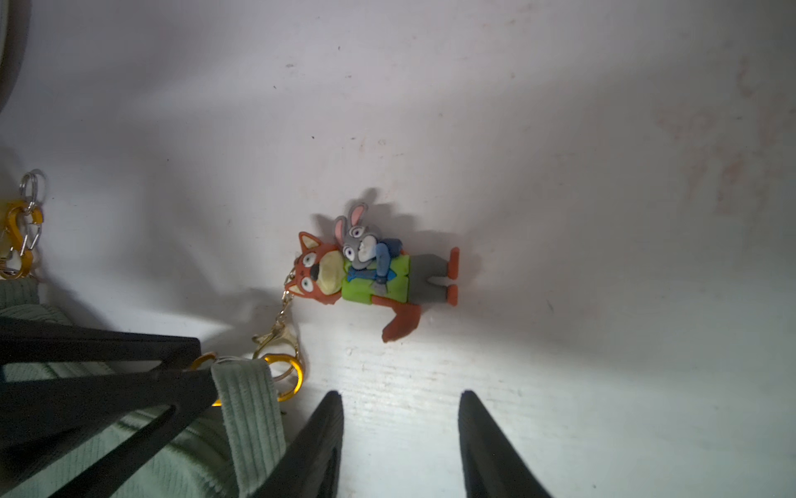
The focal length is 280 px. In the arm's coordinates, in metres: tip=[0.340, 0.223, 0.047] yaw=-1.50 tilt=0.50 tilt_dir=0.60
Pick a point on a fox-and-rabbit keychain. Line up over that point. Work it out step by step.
Fox-and-rabbit keychain: pixel (366, 271)
Spot straight below the gripper: (421, 359)
Error right in the picture ≈ -0.020 m
Error up in the picture ≈ 0.041 m
Picture right, in the arm's axes = (cos(yaw), sin(yaw)) = (cos(-1.50), sin(-1.50)) = (0.071, -0.997)
Picture up, in the arm's axes = (-sin(yaw), cos(yaw)) = (0.997, 0.071)
Move = error right × picture right + error up × picture up = -0.020 × (0.071, -0.997) + 0.041 × (0.997, 0.071) = (0.039, 0.023) m
New position = tip + move = (0.340, 0.223) + (0.039, 0.023) = (0.379, 0.246) m
Distance to move = √(0.039² + 0.023²) = 0.045 m
Lined up to begin with (within 0.02 m)? 0.045 ≥ 0.02, so no
